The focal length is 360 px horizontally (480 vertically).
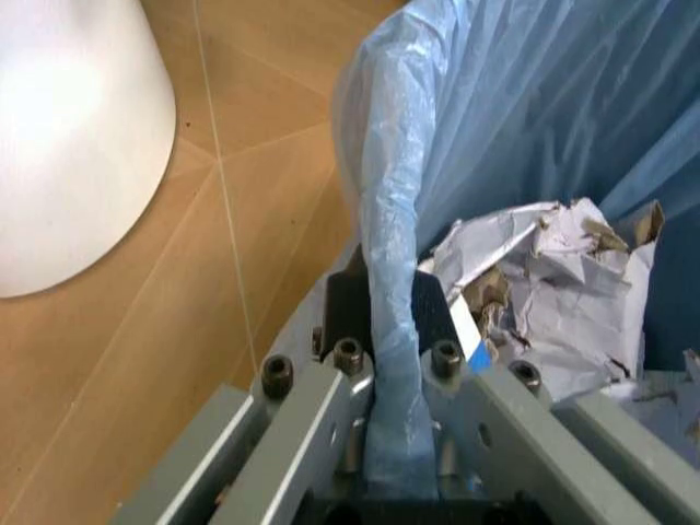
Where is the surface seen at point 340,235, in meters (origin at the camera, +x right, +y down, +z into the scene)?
(-0.008, -0.028, 0.458)

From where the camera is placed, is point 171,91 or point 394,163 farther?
point 171,91

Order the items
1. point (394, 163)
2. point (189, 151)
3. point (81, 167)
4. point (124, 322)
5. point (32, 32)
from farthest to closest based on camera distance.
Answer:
point (189, 151), point (124, 322), point (81, 167), point (32, 32), point (394, 163)

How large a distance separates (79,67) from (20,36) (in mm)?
48

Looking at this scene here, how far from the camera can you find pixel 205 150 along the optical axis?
1.597 ft

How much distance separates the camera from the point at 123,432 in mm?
378

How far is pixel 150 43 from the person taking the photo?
432 millimetres

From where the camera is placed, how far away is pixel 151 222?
45.2 centimetres

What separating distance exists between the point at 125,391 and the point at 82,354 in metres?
0.06

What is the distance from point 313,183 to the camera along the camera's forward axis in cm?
47.9

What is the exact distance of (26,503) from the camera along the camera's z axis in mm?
356

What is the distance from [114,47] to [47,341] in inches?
10.28

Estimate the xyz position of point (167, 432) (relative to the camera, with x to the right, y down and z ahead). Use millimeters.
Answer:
(-194, 137, 381)

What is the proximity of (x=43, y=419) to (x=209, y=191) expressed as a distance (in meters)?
0.26

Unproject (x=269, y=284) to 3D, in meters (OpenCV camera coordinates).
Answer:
(-0.095, 0.019, 0.433)

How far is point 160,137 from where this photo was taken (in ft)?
1.47

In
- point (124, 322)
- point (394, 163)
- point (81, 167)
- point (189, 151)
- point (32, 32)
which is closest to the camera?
point (394, 163)

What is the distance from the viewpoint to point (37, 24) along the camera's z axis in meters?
0.27

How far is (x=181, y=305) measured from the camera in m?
0.42

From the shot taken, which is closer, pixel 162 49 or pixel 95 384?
pixel 95 384

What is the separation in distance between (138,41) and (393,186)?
16.26 inches

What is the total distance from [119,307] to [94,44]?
0.22 m
